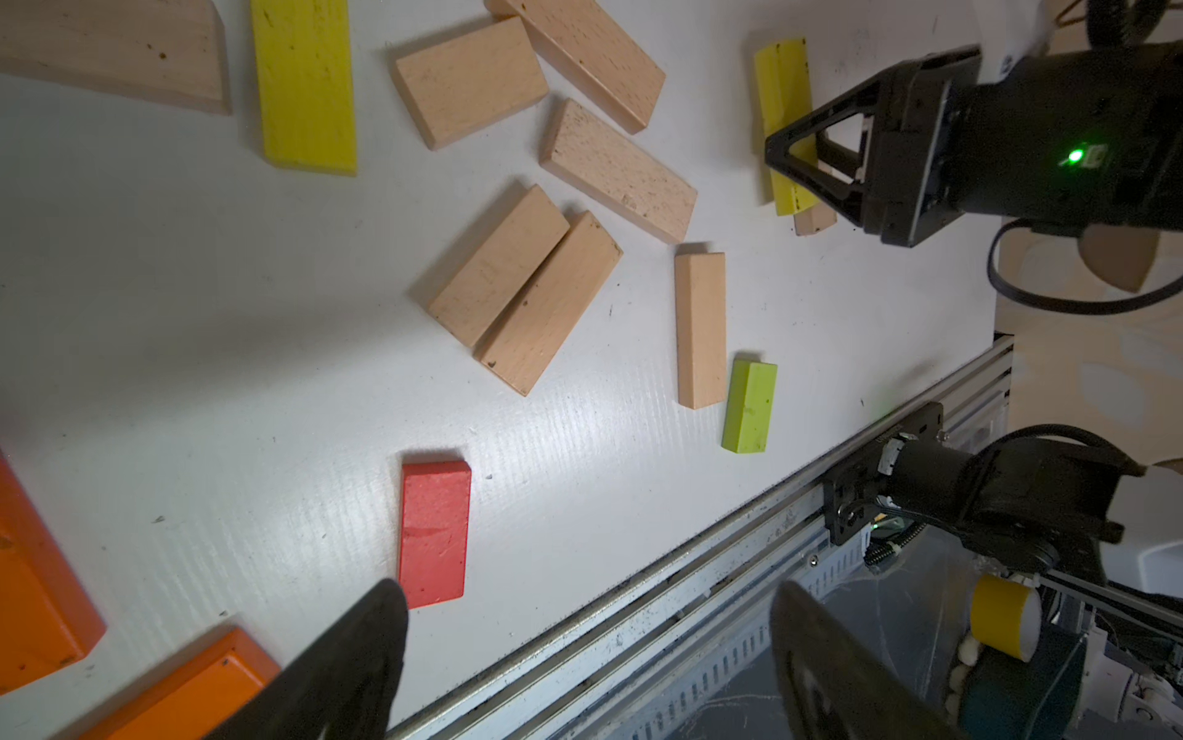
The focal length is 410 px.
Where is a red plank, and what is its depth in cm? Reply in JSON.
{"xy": [437, 484], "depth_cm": 18.5}
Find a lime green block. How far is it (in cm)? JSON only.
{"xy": [753, 376], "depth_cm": 27.8}
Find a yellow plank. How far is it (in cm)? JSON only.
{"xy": [301, 29], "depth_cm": 14.2}
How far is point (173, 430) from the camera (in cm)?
14.9
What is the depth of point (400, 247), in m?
0.177
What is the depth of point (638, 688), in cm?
27.7
